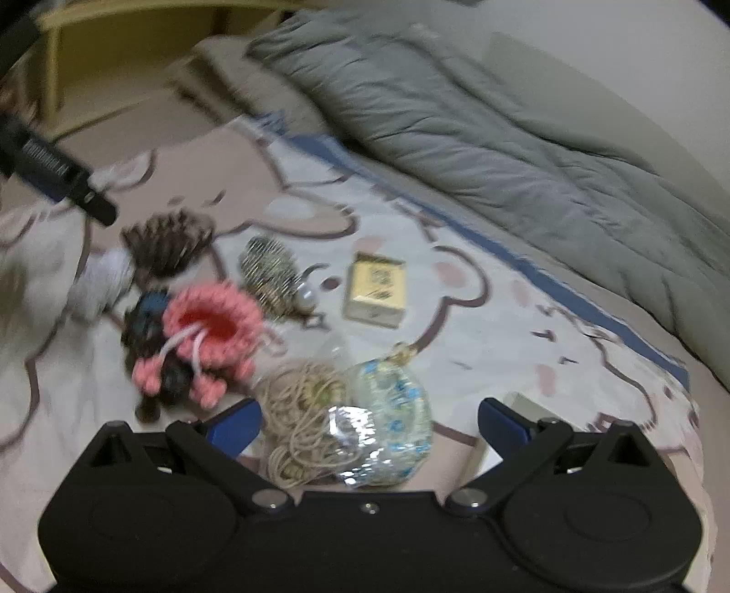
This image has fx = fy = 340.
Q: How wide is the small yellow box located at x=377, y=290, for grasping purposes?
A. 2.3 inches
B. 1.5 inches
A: A. 2.3 inches
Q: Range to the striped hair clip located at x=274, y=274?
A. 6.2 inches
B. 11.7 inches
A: B. 11.7 inches
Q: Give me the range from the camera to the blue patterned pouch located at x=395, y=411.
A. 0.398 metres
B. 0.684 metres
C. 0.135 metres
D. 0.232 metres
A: D. 0.232 metres
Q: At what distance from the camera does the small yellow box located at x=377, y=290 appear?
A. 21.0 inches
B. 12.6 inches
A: B. 12.6 inches
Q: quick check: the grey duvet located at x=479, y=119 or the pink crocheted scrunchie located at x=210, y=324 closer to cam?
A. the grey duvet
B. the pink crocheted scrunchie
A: B. the pink crocheted scrunchie
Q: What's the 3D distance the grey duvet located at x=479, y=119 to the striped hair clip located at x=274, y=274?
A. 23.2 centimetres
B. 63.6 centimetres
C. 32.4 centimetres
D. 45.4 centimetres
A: B. 63.6 centimetres
